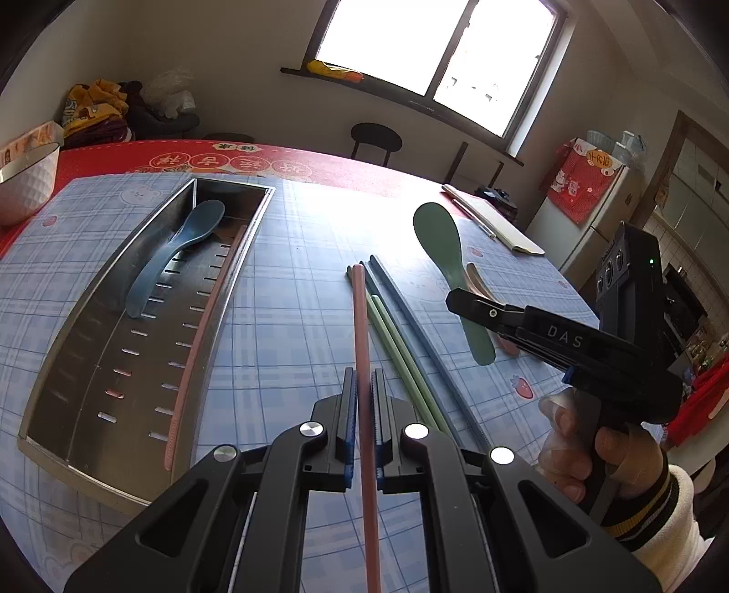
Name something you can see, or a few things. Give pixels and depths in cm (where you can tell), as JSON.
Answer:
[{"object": "blue spoon", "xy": [202, 221], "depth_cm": 22.3}, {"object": "pen", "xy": [481, 224], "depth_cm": 52.4}, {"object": "white bowl", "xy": [23, 192]}, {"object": "pink chopstick", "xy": [360, 329], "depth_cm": 13.1}, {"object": "long metal tray", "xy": [55, 361]}]

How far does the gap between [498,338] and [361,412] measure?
0.712 feet

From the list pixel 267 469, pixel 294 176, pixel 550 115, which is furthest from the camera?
pixel 550 115

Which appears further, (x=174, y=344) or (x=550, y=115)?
(x=550, y=115)

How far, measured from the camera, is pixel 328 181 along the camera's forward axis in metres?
0.430

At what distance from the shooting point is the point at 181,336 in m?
0.155

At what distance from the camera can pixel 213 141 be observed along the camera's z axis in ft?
1.462

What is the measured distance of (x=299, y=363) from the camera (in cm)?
17.6

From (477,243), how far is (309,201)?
291mm

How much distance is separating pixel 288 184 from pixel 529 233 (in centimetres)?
190.5

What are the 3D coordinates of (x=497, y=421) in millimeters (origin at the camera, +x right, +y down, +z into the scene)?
(107, 93, 190)

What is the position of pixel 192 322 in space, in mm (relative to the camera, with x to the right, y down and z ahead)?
(-115, 13, 165)

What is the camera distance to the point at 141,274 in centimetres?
15.5

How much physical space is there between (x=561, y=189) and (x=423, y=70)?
1.168 m

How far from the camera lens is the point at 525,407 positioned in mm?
209

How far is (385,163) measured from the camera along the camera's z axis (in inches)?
47.90

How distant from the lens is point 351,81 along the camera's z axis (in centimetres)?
94.5

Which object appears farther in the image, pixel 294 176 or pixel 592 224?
pixel 592 224
